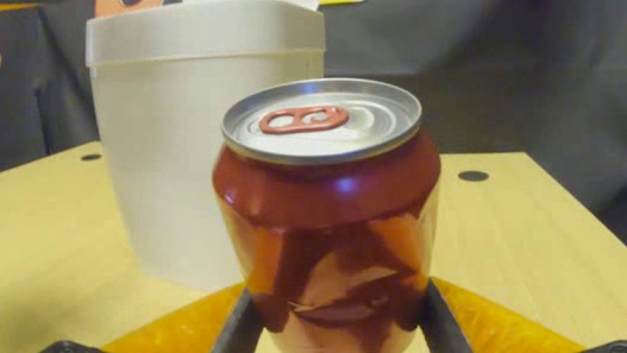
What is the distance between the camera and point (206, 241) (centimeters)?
33.4 centimeters
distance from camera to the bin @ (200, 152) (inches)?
11.6 inches
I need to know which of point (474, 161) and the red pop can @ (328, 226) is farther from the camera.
point (474, 161)
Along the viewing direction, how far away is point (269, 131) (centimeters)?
9.0 centimeters
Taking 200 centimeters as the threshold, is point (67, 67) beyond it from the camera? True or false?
false
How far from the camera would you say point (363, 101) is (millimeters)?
101 millimeters
